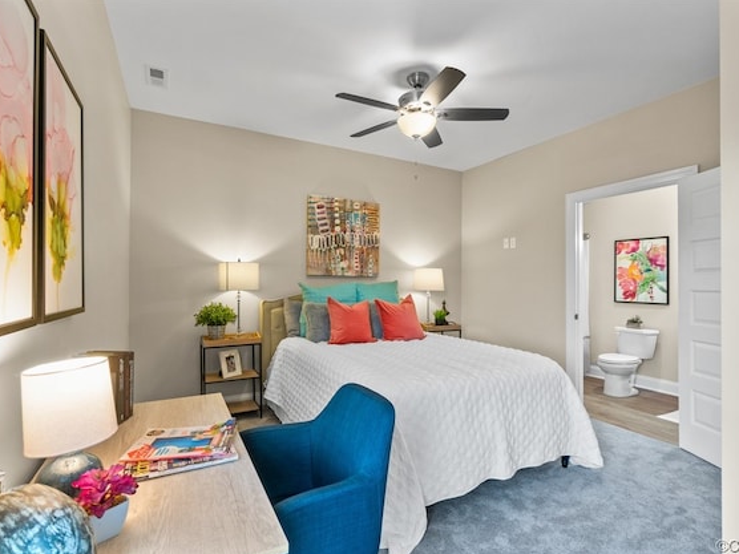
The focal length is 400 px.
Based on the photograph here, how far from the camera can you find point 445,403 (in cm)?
205

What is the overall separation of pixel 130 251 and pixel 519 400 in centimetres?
323

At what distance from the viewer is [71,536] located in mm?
638

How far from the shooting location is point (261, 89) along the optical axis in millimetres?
3061

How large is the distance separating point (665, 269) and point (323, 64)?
431 cm

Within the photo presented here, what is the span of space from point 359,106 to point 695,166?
2.57m

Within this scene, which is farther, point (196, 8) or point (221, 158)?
point (221, 158)

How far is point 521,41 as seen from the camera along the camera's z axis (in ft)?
7.87

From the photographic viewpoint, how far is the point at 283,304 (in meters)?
3.87

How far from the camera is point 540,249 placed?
4.15 metres

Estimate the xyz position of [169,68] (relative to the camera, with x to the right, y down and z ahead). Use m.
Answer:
(-1.37, -1.43, 2.77)

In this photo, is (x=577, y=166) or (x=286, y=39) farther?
(x=577, y=166)

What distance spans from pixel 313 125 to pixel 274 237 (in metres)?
1.13

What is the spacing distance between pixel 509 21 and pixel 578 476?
8.91 ft

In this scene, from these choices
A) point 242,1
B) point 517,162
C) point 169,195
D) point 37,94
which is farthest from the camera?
point 517,162

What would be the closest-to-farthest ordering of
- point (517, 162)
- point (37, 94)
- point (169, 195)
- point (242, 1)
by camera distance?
point (37, 94), point (242, 1), point (169, 195), point (517, 162)

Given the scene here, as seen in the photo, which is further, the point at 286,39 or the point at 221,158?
the point at 221,158

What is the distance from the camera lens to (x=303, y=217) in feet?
13.7

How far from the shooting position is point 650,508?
214 centimetres

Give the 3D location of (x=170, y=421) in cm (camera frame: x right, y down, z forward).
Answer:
(-74, 54, 150)

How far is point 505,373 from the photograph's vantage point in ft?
7.52

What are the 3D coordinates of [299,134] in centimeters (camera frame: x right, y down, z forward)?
(-69, -141, 398)

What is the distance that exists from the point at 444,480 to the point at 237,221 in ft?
9.57
